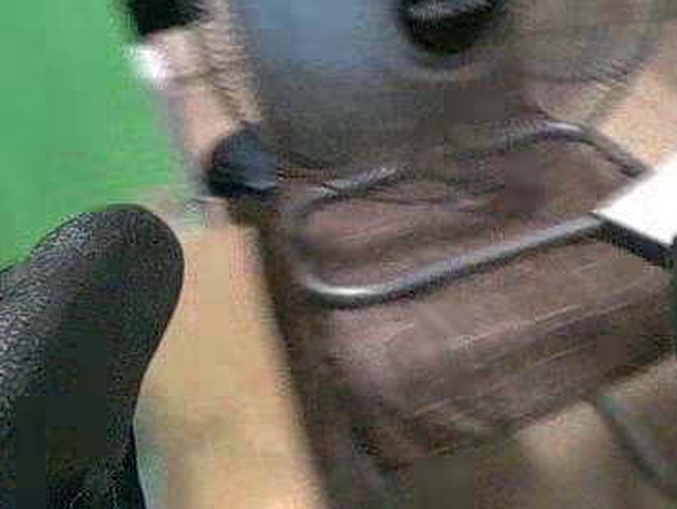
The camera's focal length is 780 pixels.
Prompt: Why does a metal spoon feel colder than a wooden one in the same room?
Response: Metal conducts heat away from your hand faster than wood does.

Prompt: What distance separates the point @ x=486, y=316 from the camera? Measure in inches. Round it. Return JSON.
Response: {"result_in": 29}

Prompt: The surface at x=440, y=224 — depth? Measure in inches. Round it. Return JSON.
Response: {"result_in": 34}

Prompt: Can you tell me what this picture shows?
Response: It is a blurry close-up of a brownish block-like object with a bent metal loop across it, below a grey surface with a dark round part, with a black rounded gripper finger at the left.

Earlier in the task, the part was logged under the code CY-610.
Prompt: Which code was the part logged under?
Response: The part was logged under CY-610.

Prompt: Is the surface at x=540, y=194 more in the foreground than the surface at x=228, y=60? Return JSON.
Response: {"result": false}

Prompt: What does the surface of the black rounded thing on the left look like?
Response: It has a fine, grainy texture with a slight sheen.

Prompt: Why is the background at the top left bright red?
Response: It's green, not red.

